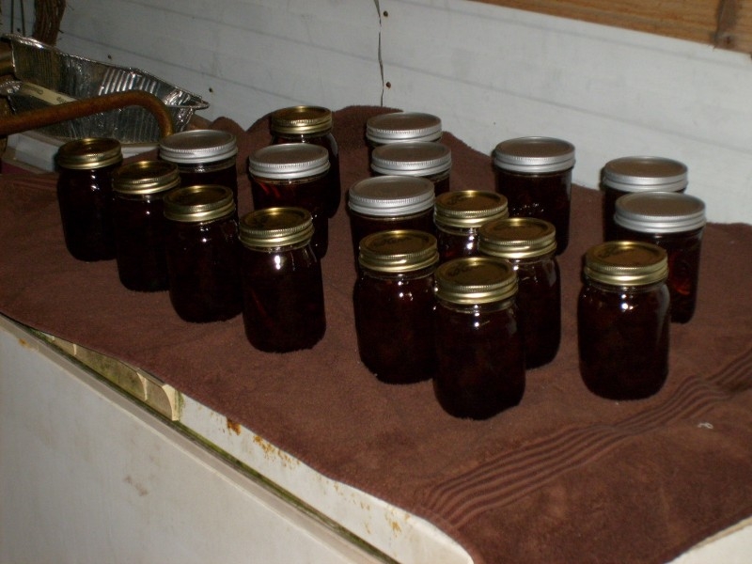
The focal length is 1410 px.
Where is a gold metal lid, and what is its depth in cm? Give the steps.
Position in the image: (476, 280)
Edge pixels: (436, 282), (516, 278)
Span in the image = √((516 − 436)² + (282 − 278)²) = 80 px
Physical span ≈ 7.1 cm
Distance = focal length × physical span ÷ span in the image = 1410 × 7.1 ÷ 80 = 125.1 cm
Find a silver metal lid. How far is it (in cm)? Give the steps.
Position in the image: (660, 212)
Edge pixels: (614, 211), (704, 213)
Span in the image = √((704 − 614)² + (213 − 211)²) = 90 px
Physical span ≈ 9.0 cm
Distance = focal length × physical span ÷ span in the image = 1410 × 9.0 ÷ 90 = 141.0 cm
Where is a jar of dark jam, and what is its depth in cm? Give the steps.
Position in the image: (478, 337)
Edge pixels: (475, 257), (480, 418)
Span in the image = √((480 − 475)² + (418 − 257)²) = 161 px
Physical span ≈ 14.5 cm
Distance = focal length × physical span ÷ span in the image = 1410 × 14.5 ÷ 161 = 127.0 cm
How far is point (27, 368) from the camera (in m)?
1.647
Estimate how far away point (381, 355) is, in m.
1.349
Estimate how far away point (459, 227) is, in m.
1.407
